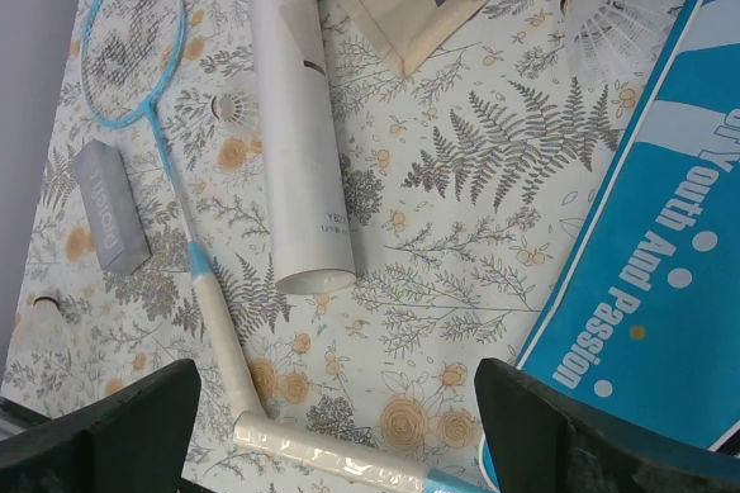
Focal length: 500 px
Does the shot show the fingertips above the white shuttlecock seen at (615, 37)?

No.

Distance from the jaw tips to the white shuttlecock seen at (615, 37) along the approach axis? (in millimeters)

In the gripper's forward direction, the gap from the tips to the white shuttlecock seen at (615, 37) measures 279 millimeters.

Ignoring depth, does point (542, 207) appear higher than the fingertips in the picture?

Yes.

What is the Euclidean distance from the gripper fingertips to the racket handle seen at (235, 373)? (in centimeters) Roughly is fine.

The Euclidean distance from the gripper fingertips to the racket handle seen at (235, 373) is 31 centimeters.

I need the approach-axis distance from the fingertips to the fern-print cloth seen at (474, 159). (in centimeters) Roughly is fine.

The forward offset of the fern-print cloth seen at (474, 159) from the gripper's fingertips along the gripper's pointing direction is 25 centimeters.

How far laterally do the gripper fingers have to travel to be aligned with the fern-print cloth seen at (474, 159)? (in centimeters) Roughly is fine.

The lateral offset of the fern-print cloth seen at (474, 159) from the gripper fingertips is 11 centimeters right.

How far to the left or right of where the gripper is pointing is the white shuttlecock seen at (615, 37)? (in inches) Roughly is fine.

Relative to the jaws, the side-to-side position of the white shuttlecock seen at (615, 37) is 8 inches right.

